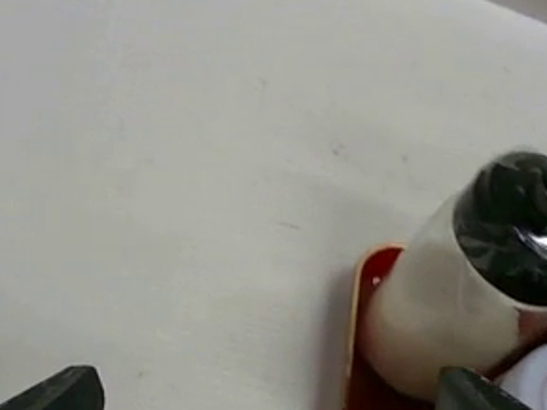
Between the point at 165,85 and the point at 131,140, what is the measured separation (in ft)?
0.152

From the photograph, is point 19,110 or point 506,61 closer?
point 19,110

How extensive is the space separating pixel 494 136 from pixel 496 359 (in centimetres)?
21.5

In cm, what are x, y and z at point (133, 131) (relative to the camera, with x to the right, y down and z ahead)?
(-7.0, -3.6, 37.9)

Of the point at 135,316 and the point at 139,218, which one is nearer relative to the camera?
the point at 135,316

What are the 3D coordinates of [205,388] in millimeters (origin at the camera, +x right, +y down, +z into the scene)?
(-29, 77, 304)

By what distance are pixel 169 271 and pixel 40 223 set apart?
0.195 ft

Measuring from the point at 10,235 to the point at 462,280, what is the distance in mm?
189

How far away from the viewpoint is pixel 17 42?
0.389 meters

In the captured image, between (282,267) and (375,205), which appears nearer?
(282,267)

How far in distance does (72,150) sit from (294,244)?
115mm

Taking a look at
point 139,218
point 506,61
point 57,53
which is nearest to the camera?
point 139,218

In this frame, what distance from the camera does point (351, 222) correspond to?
1.282ft

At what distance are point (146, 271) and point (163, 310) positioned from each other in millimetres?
21

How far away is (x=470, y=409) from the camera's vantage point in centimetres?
11.9

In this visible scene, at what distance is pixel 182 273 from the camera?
1.101 ft

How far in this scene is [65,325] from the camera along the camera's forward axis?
300mm

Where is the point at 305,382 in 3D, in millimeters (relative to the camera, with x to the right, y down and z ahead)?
(14, 79, 321)

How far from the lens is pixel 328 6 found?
1.652ft

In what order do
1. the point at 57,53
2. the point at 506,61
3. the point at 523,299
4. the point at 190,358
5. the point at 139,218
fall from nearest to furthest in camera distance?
the point at 523,299 < the point at 190,358 < the point at 139,218 < the point at 57,53 < the point at 506,61

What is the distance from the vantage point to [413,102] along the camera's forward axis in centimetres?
47.2

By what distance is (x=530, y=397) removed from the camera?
233mm

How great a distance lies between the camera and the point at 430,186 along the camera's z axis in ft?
1.411
